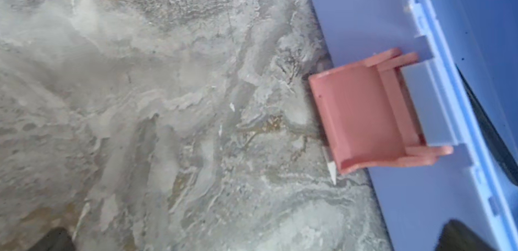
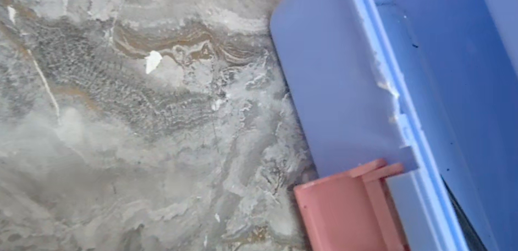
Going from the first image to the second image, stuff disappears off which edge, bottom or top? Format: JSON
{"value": "bottom"}
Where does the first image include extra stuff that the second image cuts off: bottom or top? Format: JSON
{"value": "bottom"}
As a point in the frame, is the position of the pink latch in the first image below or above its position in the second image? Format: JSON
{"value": "above"}
